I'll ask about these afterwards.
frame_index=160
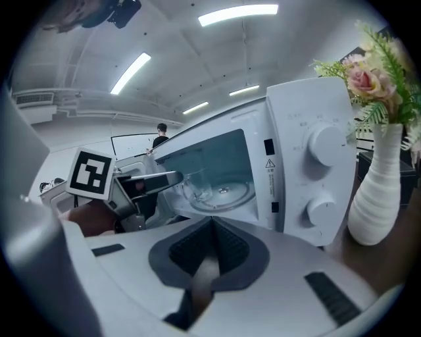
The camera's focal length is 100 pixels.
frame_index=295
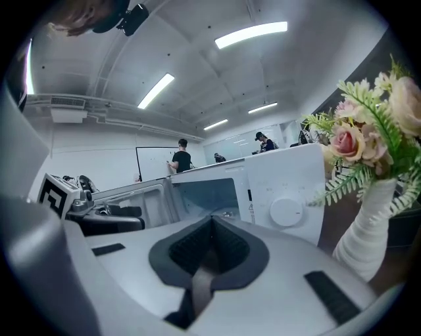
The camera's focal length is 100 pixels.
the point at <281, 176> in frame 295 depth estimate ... 10.6 centimetres
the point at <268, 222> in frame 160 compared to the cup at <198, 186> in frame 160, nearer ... The point at <268, 222> in frame 160
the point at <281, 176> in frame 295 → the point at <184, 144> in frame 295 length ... 220.6 centimetres
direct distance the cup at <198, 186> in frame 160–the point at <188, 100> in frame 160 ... 548.0 centimetres
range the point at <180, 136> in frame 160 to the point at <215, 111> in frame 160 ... 530.6 centimetres
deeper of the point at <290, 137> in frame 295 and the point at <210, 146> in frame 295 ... The point at <210, 146> in frame 295
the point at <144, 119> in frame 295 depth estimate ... 305.0 centimetres
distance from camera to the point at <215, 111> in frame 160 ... 469.0 centimetres
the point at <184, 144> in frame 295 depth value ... 213.0 centimetres
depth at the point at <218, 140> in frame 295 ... 547.2 centimetres
